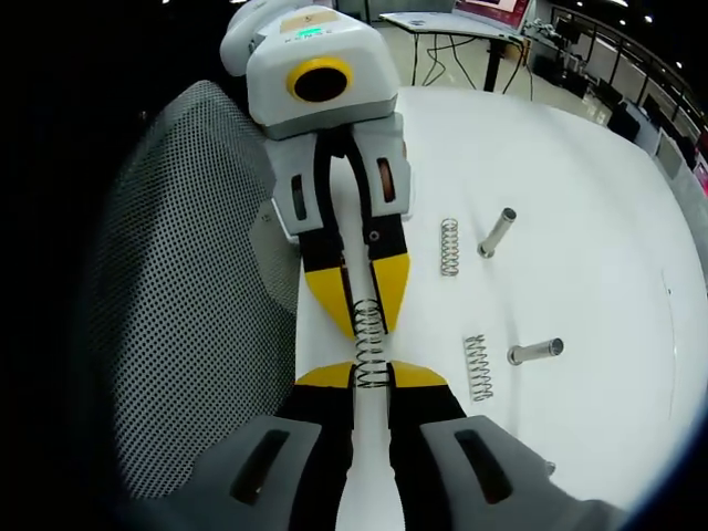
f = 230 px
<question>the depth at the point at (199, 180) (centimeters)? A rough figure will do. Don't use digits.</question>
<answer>Fourteen centimetres</answer>
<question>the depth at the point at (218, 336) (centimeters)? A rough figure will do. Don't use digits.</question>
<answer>Fourteen centimetres</answer>
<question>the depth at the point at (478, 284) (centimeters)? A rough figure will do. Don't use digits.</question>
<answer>Eighteen centimetres</answer>
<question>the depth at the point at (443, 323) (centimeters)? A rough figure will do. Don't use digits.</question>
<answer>Seventeen centimetres</answer>
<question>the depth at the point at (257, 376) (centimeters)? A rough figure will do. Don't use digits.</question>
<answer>Sixteen centimetres</answer>
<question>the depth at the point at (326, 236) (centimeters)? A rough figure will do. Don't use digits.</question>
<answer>Thirteen centimetres</answer>
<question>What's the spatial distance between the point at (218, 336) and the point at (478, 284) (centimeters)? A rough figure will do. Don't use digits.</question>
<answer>Twenty-one centimetres</answer>
